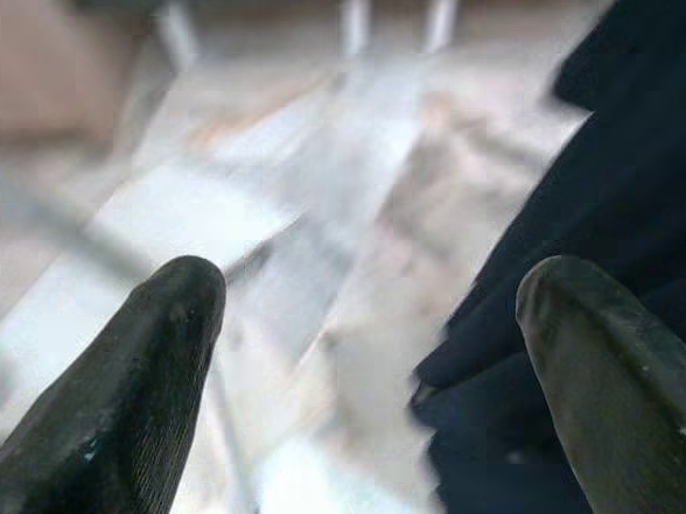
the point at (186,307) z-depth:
7.9 cm
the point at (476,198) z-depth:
88.0 cm
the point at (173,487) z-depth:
7.4 cm
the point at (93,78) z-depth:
90.4 cm
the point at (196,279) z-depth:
8.8 cm
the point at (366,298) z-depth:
79.3 cm
